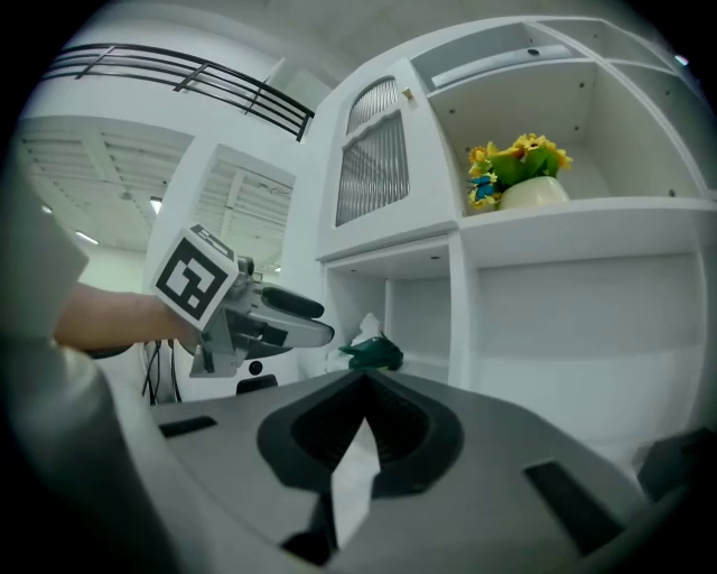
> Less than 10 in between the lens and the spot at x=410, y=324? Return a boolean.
false
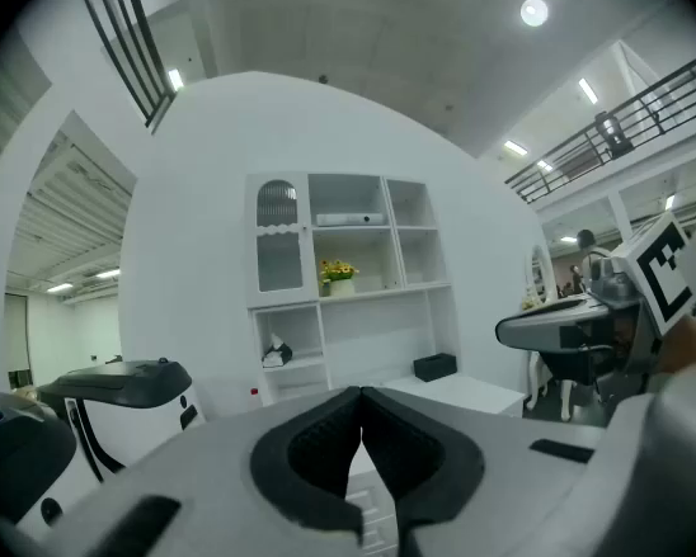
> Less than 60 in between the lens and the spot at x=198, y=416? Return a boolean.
true
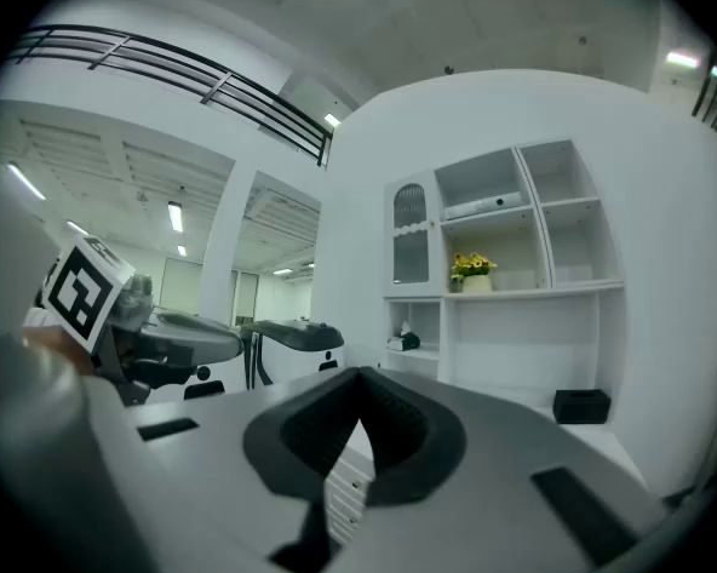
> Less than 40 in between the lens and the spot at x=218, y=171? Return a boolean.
false
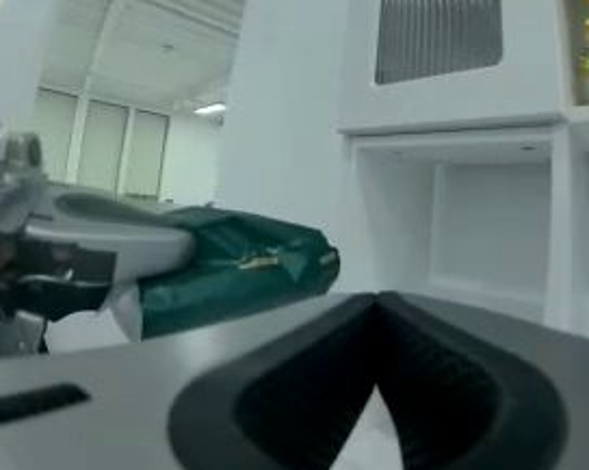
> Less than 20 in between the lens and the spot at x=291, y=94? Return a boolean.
false
